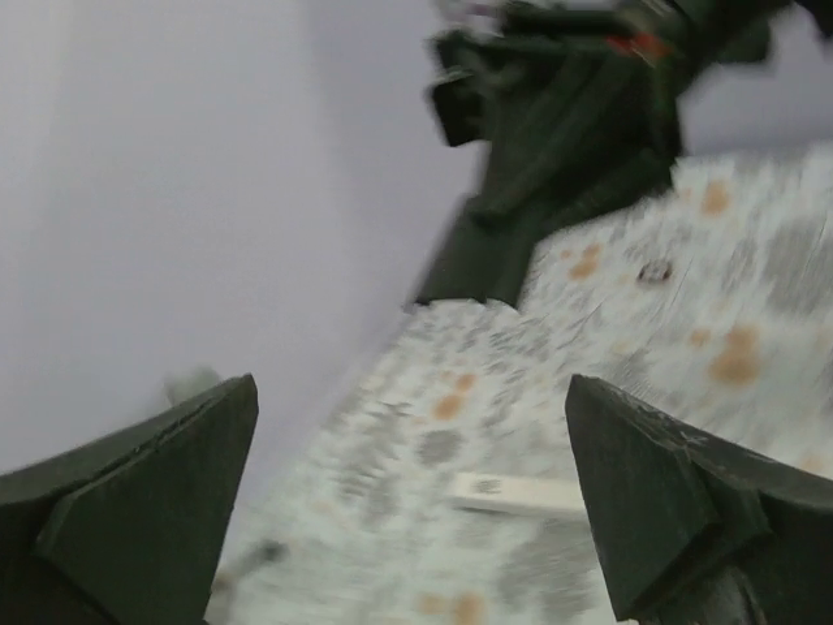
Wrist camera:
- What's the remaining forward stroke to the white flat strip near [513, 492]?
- About 5.0 in.
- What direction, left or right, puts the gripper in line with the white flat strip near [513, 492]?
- Right.
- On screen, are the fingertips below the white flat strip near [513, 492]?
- No.
